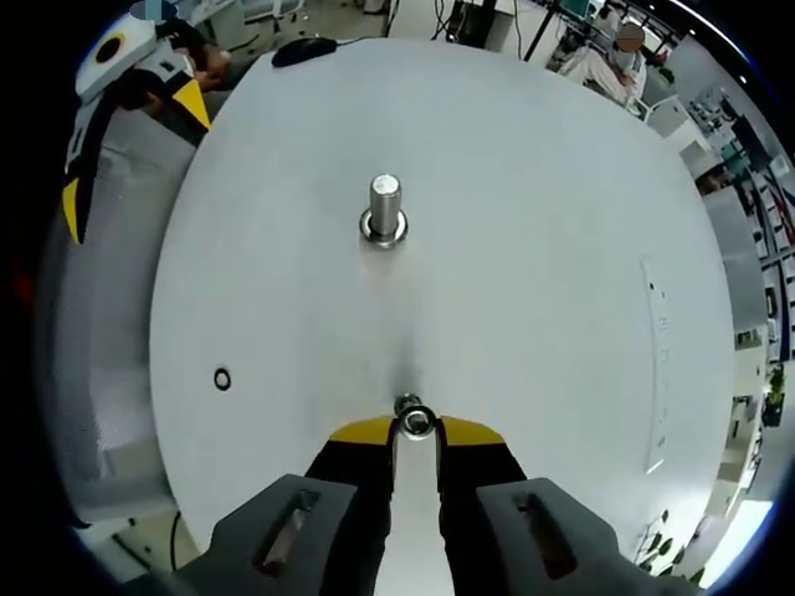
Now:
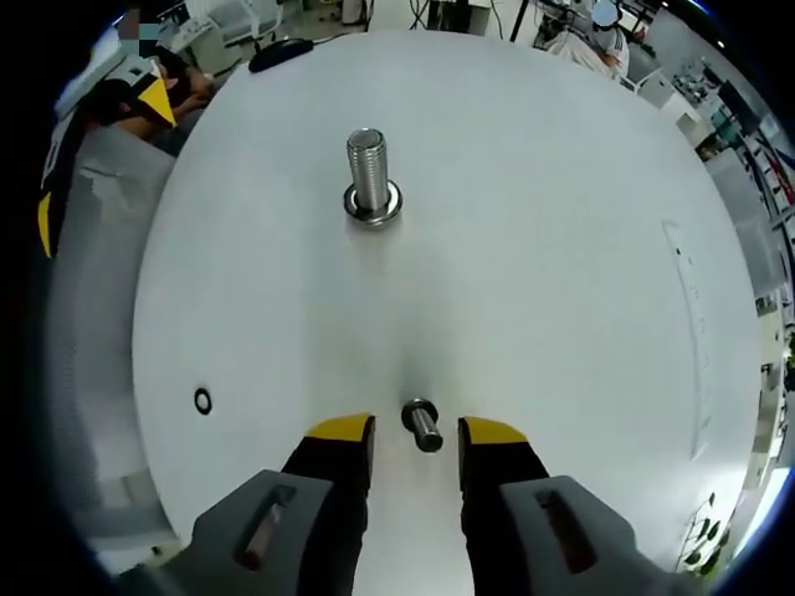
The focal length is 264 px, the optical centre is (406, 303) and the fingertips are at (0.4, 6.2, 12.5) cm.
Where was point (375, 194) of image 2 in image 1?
[387, 224]
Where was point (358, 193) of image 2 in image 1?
[372, 219]
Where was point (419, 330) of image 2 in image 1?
[412, 341]
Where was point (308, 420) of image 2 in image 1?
[320, 414]
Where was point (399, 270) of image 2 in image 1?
[401, 286]
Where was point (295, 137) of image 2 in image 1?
[314, 145]
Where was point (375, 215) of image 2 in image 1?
[384, 239]
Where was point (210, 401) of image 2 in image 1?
[229, 380]
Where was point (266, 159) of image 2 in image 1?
[287, 164]
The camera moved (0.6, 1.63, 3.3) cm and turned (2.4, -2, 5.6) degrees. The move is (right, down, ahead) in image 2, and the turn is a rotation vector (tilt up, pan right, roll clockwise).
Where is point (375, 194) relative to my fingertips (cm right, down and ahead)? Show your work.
In image 1: (387, 224)
Lens distortion: too large to triangulate
Depth by eye ≈ 13.6 cm
Right of the camera ≈ -1.7 cm
Down from the camera ≈ -6.0 cm
From the fingertips = (right, down, depth) - fingertips = (-1.7, -6.0, 13.6) - (0.4, 6.2, 12.5) = (-2.1, -12.2, 1.1) cm
Between the fingers? no
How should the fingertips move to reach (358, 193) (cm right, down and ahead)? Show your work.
In image 1: (372, 219)
Lens distortion: too large to triangulate
Depth by eye ≈ 14.0 cm
Right of the camera ≈ -2.8 cm
Down from the camera ≈ -6.3 cm
From the fingertips = (right, down, depth) - fingertips = (-2.8, -6.3, 14.0) - (0.4, 6.2, 12.5) = (-3.2, -12.5, 1.5) cm
Between the fingers? no
